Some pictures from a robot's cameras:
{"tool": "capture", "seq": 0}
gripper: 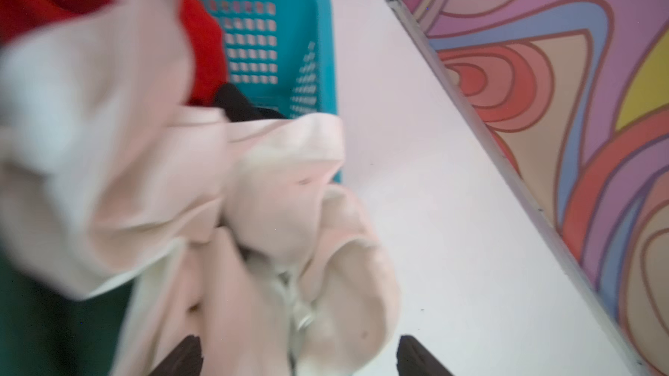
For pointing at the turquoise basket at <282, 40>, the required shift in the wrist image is up.
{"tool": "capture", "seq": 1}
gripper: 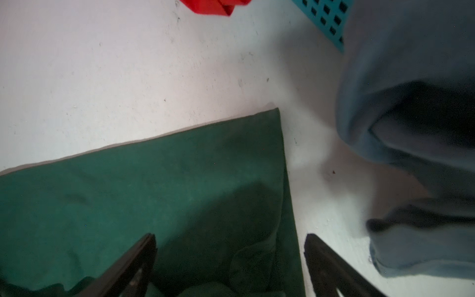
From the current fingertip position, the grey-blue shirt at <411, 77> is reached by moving 6.2 centimetres right, 8.2 centimetres up and 0.3 centimetres back.
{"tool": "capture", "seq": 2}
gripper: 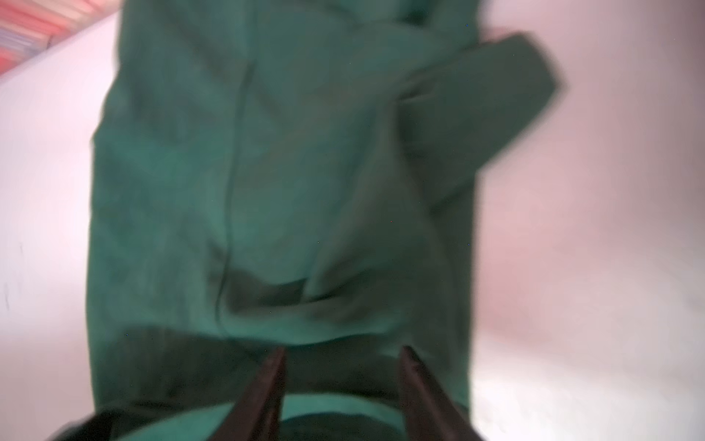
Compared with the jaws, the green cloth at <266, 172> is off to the left.
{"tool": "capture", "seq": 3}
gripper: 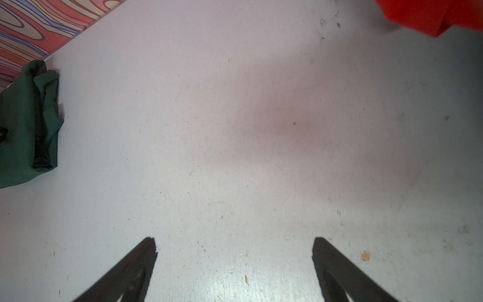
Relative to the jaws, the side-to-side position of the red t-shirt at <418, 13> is 10.9 centimetres right.
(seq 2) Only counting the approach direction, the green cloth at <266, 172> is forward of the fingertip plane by 6.8 centimetres.
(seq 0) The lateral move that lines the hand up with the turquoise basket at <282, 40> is 1.2 centimetres left.
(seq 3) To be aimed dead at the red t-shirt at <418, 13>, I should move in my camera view up.
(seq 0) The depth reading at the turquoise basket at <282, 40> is 25.4 centimetres.
